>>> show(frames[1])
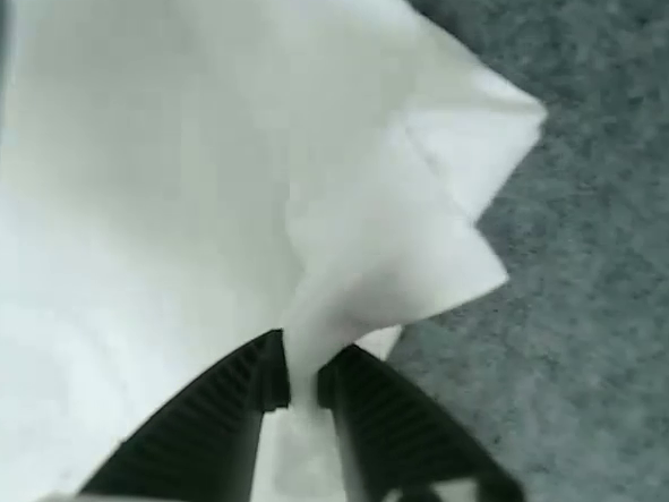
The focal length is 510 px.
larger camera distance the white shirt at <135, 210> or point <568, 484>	Point <568, 484>.
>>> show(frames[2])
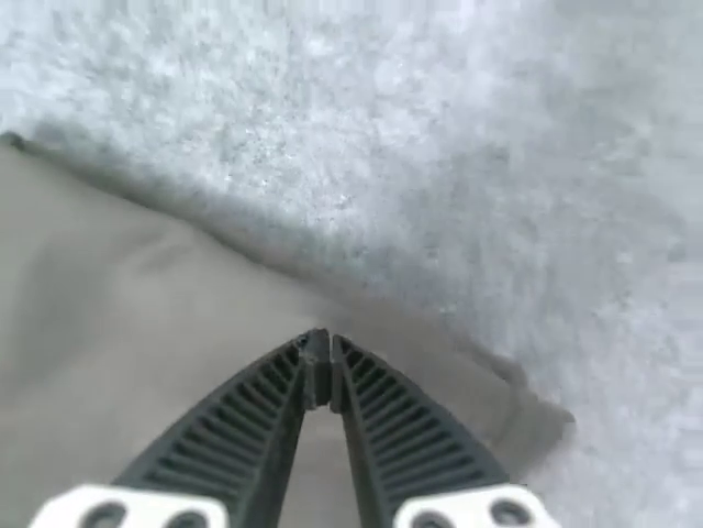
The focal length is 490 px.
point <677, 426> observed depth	186 millimetres.
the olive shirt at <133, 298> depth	142 millimetres.
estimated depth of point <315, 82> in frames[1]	138 millimetres.
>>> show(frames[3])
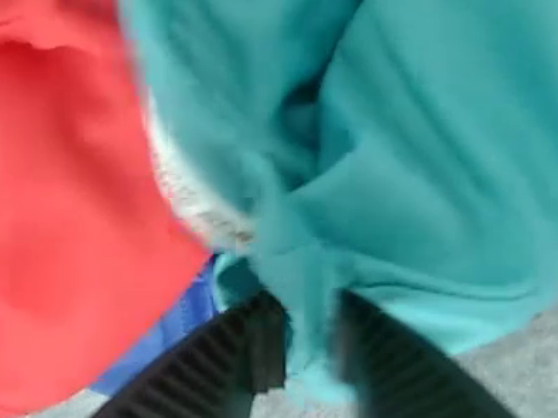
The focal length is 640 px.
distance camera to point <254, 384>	119 millimetres.
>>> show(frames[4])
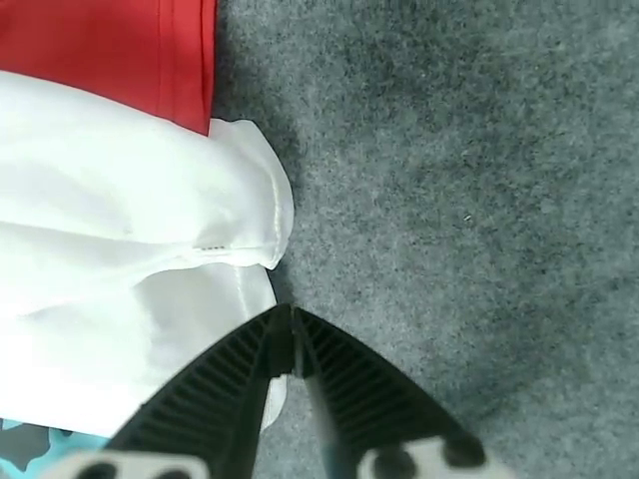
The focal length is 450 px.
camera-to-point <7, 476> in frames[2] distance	147 millimetres.
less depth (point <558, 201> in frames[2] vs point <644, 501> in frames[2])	Point <558, 201> in frames[2].
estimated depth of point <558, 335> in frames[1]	167 millimetres.
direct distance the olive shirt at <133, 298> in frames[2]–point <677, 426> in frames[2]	195 millimetres.
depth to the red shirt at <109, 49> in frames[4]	178 millimetres.
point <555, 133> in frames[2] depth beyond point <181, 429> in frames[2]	75 millimetres.
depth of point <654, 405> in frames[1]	172 millimetres.
